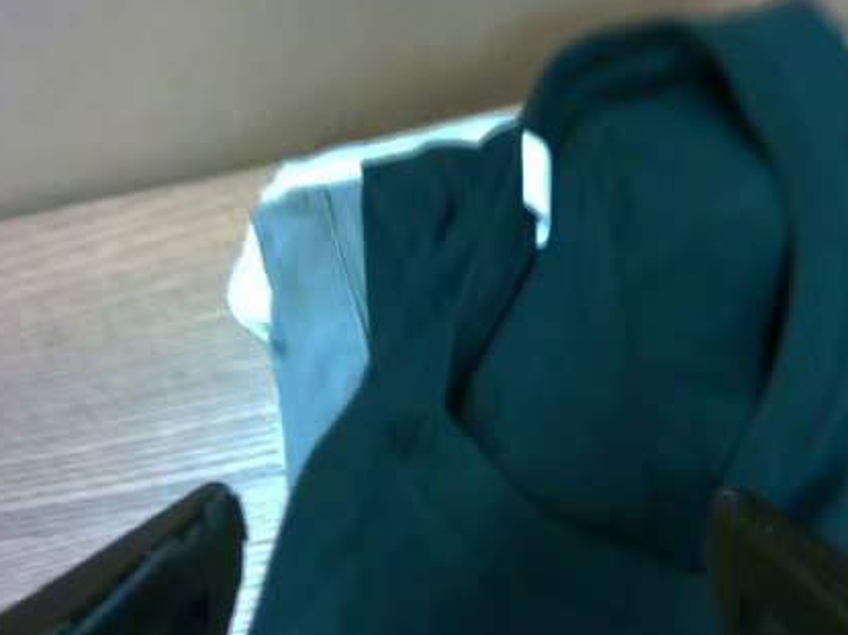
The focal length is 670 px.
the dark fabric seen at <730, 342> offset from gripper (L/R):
8.3 cm to the right.
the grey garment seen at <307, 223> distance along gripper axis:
19.1 cm.
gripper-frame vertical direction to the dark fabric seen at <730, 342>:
Down.
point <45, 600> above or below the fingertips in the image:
Below.
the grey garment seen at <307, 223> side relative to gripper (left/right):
Left.
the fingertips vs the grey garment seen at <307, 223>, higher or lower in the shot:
Lower.
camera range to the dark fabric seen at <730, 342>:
21.6 cm.
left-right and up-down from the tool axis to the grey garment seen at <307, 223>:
7.1 cm to the left / 2.3 cm down.
